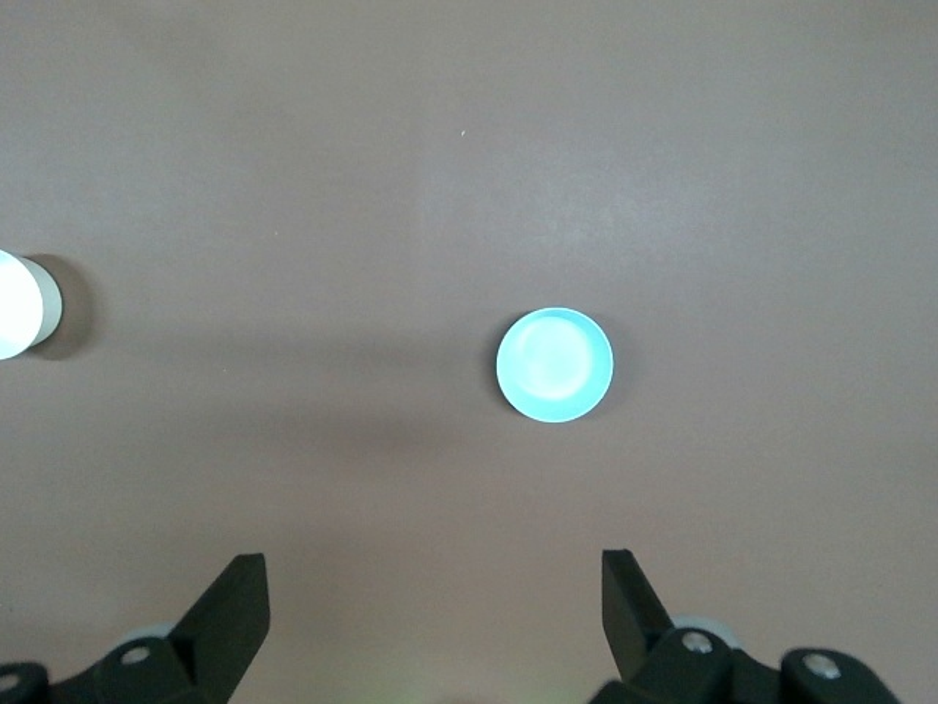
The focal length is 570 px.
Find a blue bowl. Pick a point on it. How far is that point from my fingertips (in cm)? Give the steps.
Where the fingertips would meet: pixel (435, 560), depth ≈ 16.4 cm
Blue bowl: pixel (554, 365), depth ≈ 62.7 cm
Forward = object depth - fingertip depth = 62.7 - 16.4 = 46.3 cm
Right of the fingertips ≈ 10.1 cm
Down from the fingertips ≈ -4.7 cm
Distance = √(forward² + right² + down²) = √(46.3² + 10.1² + (-4.7)²) = 47.6 cm
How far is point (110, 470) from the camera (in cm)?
68.0
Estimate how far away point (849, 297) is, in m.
0.61
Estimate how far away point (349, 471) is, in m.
0.67
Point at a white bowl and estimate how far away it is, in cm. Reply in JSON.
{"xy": [18, 304], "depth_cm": 58.0}
